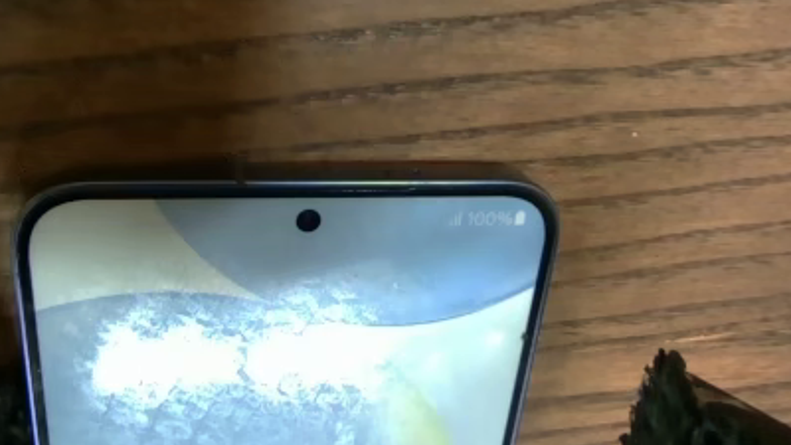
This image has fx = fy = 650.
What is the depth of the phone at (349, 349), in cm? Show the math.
Actual size: about 7.5 cm
Opposite edges: (24, 349), (532, 349)
Size in pixels = 532 - 24 = 508 px
Distance = focal length * actual size / size in pixels = 650 * 7.5 / 508 = 9.6 cm
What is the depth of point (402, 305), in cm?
9.4
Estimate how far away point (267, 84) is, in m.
0.085
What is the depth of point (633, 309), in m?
0.114
